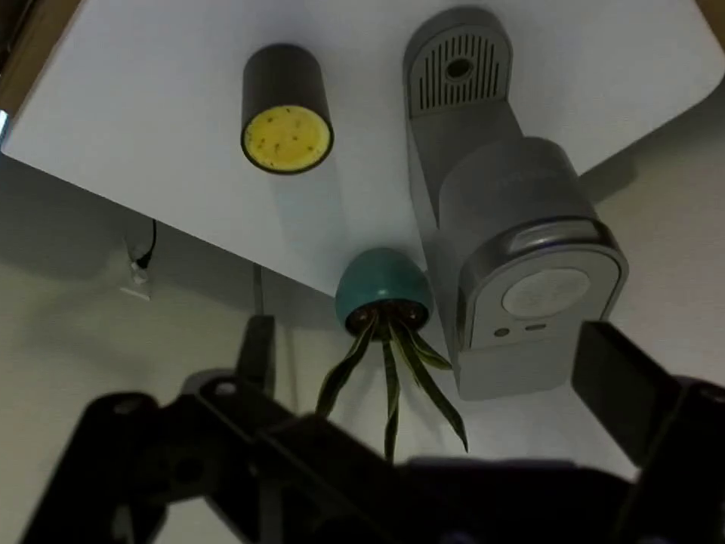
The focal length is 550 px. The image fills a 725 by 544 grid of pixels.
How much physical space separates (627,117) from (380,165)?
308 millimetres

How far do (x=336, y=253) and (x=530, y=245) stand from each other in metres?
0.485

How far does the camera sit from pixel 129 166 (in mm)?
666

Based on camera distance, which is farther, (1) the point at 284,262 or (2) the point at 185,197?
(1) the point at 284,262

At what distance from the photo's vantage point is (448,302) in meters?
0.510

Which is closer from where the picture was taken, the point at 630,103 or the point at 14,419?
the point at 630,103

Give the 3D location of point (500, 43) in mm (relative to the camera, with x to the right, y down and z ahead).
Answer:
(138, -230, 567)

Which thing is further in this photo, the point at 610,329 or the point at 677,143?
the point at 677,143

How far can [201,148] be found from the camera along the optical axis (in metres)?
0.659

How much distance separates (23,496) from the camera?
0.877 m

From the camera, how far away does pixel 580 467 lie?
9.9 centimetres

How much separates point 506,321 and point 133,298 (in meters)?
0.914

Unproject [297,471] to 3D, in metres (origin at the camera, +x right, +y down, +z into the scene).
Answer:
(-0.010, 0.031, 0.085)

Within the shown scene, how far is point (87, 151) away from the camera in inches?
25.12

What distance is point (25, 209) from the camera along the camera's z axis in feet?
3.439

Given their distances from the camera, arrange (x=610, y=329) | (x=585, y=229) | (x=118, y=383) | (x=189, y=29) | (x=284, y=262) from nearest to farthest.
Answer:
(x=610, y=329) → (x=585, y=229) → (x=189, y=29) → (x=284, y=262) → (x=118, y=383)

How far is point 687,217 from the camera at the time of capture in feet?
2.795

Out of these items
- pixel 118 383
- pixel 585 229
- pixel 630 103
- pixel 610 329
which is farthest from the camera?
pixel 118 383

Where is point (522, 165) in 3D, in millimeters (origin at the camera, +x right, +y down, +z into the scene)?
(127, -84, 450)

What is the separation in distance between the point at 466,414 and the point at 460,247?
0.643m

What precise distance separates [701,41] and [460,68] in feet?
0.888

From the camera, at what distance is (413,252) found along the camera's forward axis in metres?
0.884

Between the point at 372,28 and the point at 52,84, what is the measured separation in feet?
1.109
